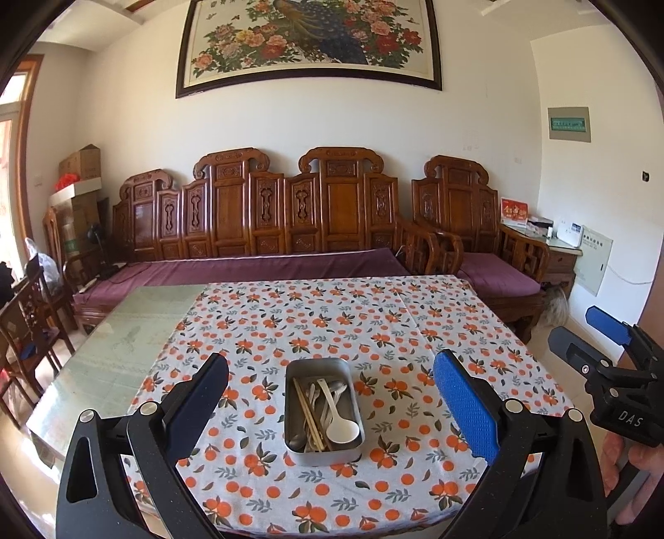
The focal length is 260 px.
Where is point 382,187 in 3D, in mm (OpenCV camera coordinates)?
(318, -589, 1493)

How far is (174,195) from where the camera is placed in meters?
1.425

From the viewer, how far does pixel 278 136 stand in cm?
138.6

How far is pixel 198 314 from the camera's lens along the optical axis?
2.379 ft

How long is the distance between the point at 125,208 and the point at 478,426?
217.1cm

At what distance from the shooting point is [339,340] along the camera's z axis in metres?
0.630

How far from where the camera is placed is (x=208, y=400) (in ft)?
0.288

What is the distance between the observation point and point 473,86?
1.233 metres

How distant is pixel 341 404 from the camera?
0.449 meters

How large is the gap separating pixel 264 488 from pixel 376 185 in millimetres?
1559

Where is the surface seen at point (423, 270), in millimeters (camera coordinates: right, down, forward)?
(428, -56, 1138)

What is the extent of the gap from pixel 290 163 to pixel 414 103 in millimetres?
929

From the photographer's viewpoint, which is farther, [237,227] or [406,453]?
[237,227]

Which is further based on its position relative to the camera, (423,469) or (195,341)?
(195,341)

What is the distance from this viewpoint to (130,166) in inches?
52.16

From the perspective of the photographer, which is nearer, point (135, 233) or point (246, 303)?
point (246, 303)

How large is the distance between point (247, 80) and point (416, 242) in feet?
4.775

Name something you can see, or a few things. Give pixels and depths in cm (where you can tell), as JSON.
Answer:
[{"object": "purple cushion", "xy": [257, 265], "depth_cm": 136.2}, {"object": "orange-print tablecloth", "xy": [332, 324], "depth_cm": 69.6}, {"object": "wooden armchair", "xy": [477, 257], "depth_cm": 145.1}, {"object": "white plastic spoon", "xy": [338, 420], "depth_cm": 40.1}, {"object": "glass-topped table", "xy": [124, 344]}, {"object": "grey metal tin", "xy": [321, 449], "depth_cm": 33.2}]
